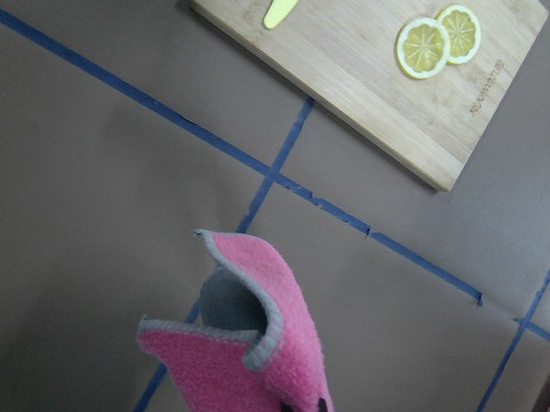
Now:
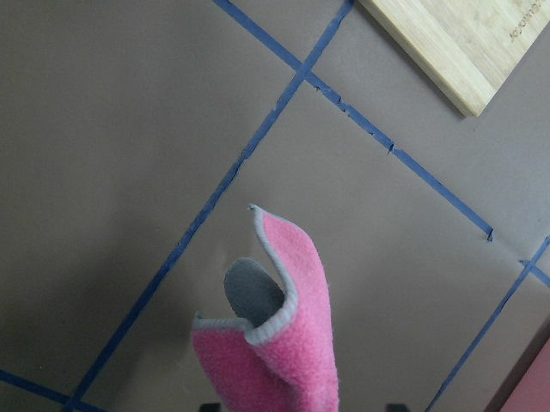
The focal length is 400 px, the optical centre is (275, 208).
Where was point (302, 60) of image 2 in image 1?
[270, 164]
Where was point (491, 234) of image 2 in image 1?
[481, 298]
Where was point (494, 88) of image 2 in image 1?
[462, 162]
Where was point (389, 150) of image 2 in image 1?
[366, 234]
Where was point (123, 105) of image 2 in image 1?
[98, 233]
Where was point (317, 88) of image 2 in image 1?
[287, 188]
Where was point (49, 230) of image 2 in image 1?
[36, 363]
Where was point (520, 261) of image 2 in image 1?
[514, 319]
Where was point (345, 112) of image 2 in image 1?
[317, 206]
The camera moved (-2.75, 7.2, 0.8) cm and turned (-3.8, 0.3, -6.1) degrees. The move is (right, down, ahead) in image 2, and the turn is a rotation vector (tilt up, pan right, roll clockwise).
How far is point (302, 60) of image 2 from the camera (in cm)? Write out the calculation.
Same point in image 1: (270, 164)
Lens distortion: small
Without the rotation = (270, 164) rotated by (3.8, -0.3, 6.1) degrees = (274, 137)
Parallax in y = 137 - 60 = 77 px
Pixels from centre = 137 - 208 = -71 px
Depth = (focal length * move down - pixels from centre * move ahead) / parallax = (400 * 7.2 - (-71) * 0.8) / 77 = (2880 - (-56.8)) / 77 = 2936.8 / 77 = 38.1 cm
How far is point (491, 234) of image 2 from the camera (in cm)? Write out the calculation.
Same point in image 1: (481, 298)
Lens distortion: small
Without the rotation = (481, 298) rotated by (3.8, -0.3, 6.1) degrees = (466, 291)
Parallax in y = 291 - 234 = 57 px
Pixels from centre = 291 - 208 = 83 px
Depth = (focal length * move down - pixels from centre * move ahead) / parallax = (400 * 7.2 - 83 * 0.8) / 57 = (2880 - 66.4) / 57 = 2813.6 / 57 = 49.4 cm
